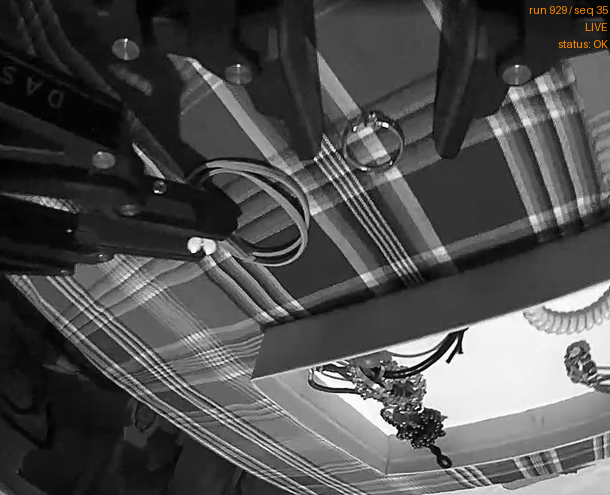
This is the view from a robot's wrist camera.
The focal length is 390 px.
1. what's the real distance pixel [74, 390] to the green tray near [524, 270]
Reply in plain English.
Approximately 75.4 centimeters.
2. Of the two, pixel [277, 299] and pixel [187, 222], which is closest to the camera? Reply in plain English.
pixel [187, 222]
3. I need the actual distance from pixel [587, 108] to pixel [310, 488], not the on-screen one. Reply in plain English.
approx 46.2 centimeters
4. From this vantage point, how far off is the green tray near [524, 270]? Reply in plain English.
The camera is 12.7 centimeters from the green tray near [524, 270].
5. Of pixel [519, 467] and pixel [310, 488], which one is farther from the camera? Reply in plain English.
Pixel [310, 488], it's more distant.
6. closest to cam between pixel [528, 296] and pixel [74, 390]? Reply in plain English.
I'd say pixel [528, 296].
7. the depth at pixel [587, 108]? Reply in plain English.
Close to 9.6 centimeters.
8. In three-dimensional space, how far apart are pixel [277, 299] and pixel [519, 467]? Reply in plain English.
Somewhere around 29.8 centimeters.
